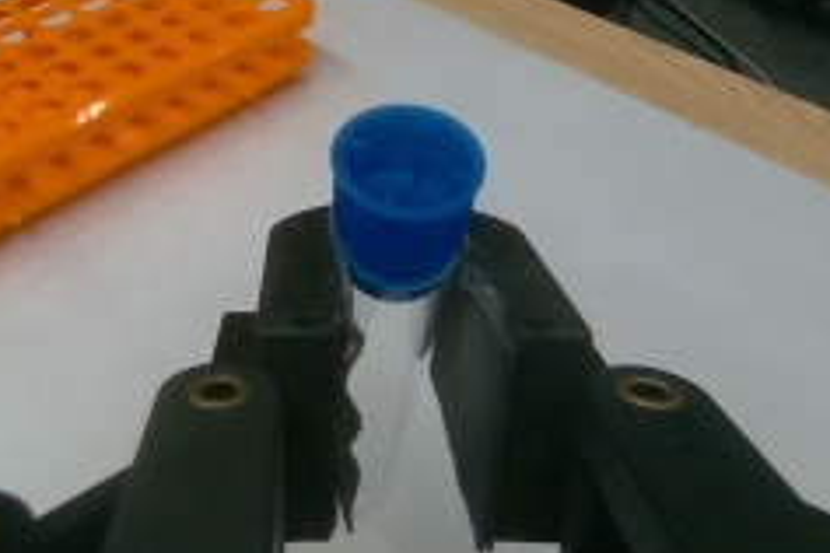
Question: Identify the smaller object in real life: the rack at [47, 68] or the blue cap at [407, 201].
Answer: blue cap

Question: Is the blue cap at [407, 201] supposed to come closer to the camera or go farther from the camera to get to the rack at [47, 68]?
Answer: farther

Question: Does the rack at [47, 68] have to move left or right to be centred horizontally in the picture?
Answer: right

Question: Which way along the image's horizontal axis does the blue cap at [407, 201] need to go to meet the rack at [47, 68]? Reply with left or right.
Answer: left

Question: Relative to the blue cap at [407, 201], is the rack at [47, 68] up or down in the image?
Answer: up

